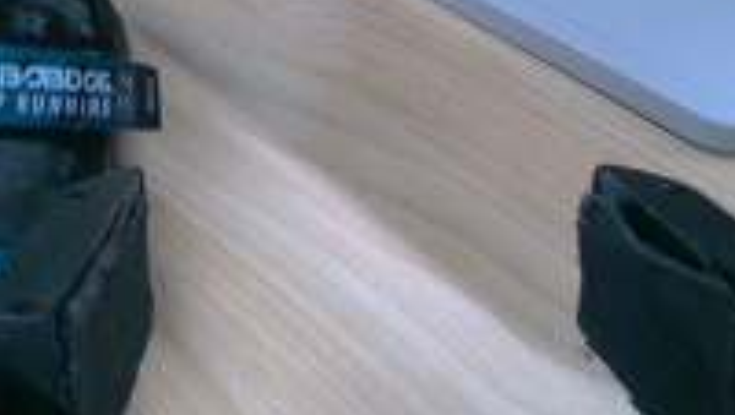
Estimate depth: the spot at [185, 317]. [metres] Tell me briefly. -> Estimated at 0.236 m.
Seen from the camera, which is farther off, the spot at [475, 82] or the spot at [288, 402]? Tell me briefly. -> I think the spot at [475, 82].
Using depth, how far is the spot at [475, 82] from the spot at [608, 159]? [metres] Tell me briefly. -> Best guess: 0.050 m.
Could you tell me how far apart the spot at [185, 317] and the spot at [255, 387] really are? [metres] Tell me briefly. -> My estimate is 0.031 m.
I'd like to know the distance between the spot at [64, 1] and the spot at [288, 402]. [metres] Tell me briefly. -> About 0.139 m.
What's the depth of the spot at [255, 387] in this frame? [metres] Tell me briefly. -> The spot at [255, 387] sits about 0.224 m away.
